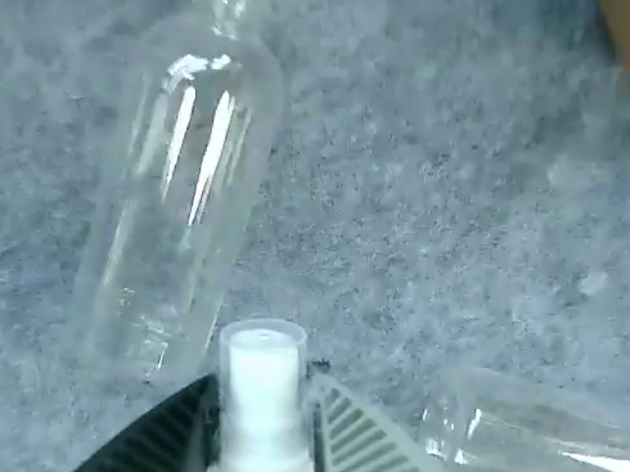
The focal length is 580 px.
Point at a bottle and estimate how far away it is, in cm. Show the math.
Location: (202, 106)
Endpoints: (103, 166), (253, 204)
Apparent size = √((253 - 103)² + (204 - 166)²) = 155 px
Real size ≈ 4.9 cm
Depth = focal length · real size / apparent size = 580 · 4.9 / 155 = 18.3 cm
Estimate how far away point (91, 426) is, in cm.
20.7
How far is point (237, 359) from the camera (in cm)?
11.9
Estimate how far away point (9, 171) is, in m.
0.19
